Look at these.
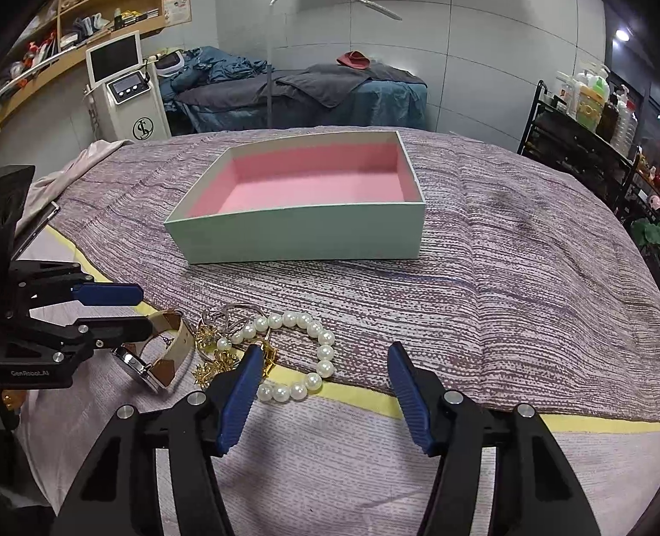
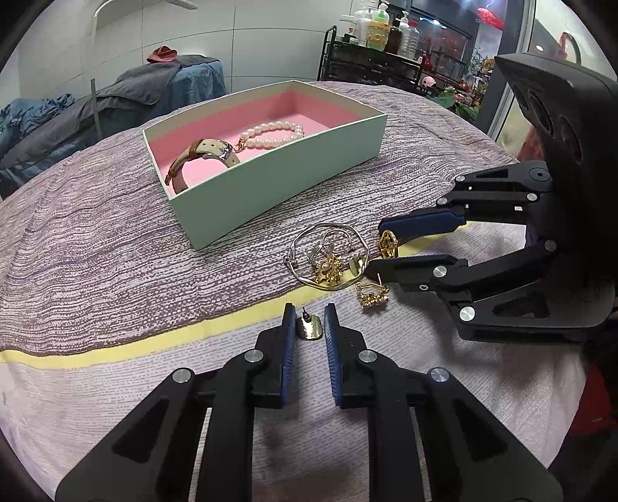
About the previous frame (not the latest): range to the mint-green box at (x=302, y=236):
17.9 cm
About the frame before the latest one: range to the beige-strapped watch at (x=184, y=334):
14.4 cm
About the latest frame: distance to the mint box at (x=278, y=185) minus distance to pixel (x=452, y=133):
-19.8 cm
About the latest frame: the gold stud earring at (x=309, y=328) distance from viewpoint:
11.9 cm
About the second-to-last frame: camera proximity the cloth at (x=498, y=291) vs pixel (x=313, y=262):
the cloth at (x=498, y=291)
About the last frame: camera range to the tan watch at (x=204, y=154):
12.6 cm
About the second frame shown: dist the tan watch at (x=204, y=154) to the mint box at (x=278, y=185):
5.8 cm
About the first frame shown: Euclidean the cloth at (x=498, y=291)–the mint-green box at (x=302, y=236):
14.4 cm
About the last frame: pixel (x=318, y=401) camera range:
9.5 cm
